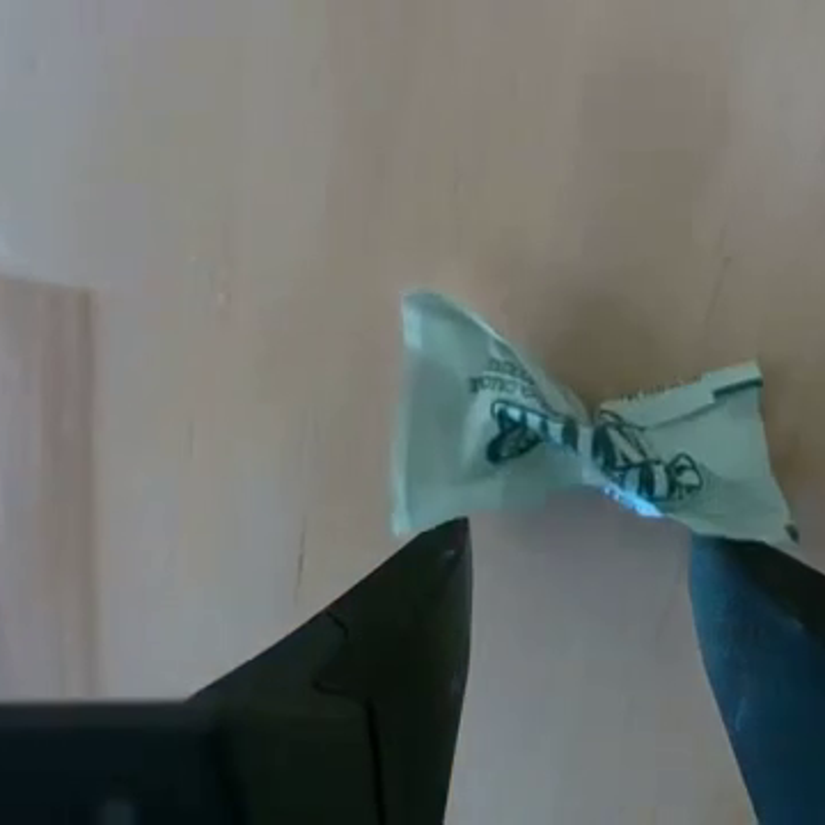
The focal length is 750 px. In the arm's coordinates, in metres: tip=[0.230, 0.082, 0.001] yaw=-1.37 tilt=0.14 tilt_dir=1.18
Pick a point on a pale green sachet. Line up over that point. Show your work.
Pale green sachet: at (505, 443)
Spot straight below the gripper: (584, 541)
Error right in the picture: about -0.011 m
Error up in the picture: about 0.017 m
Picture right, in the arm's axes = (cos(yaw), sin(yaw)) = (cos(-1.37), sin(-1.37)) = (0.199, -0.980)
Picture up, in the arm's axes = (-sin(yaw), cos(yaw)) = (0.980, 0.199)
Move = error right * picture right + error up * picture up = -0.011 * (0.199, -0.980) + 0.017 * (0.980, 0.199) = (0.014, 0.014) m
Target = tip + move = (0.230, 0.082) + (0.014, 0.014) = (0.244, 0.096) m
Length of the move = sqrt(0.014^2 + 0.014^2) = 0.01980 m
Lined up to begin with (within 0.02 m)? 0.01980 < 0.02, so yes
